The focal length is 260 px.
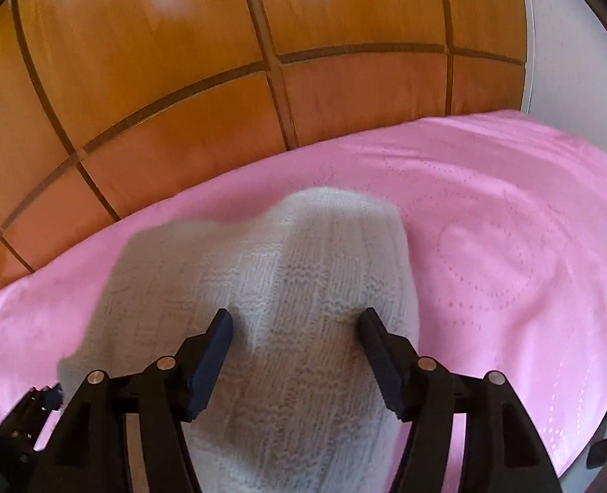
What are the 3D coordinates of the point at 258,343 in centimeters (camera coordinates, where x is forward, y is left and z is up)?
(11.6, 2.1, -4.7)

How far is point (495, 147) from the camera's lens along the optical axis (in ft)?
1.119

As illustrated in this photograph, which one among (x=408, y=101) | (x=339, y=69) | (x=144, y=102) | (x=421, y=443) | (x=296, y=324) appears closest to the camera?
(x=421, y=443)

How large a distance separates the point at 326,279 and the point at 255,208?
232 millimetres

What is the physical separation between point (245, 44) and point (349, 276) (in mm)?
376

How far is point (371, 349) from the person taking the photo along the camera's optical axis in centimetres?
9.9

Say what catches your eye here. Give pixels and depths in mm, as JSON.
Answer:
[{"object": "garment", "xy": [294, 289], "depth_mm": 128}]

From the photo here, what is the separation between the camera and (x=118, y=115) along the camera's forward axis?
0.961ft

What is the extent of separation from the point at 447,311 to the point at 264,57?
16.32 inches

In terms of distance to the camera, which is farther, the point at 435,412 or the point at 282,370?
the point at 282,370

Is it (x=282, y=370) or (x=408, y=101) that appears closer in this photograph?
(x=282, y=370)

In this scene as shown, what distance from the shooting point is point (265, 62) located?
322mm

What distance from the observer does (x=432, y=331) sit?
0.180 metres

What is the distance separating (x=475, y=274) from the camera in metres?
0.202

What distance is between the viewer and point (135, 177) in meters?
0.384

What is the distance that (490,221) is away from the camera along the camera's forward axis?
0.235m

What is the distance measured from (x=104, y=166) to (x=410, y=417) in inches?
20.64

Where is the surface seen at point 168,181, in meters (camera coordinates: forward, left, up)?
(0.415, 0.250, 0.123)
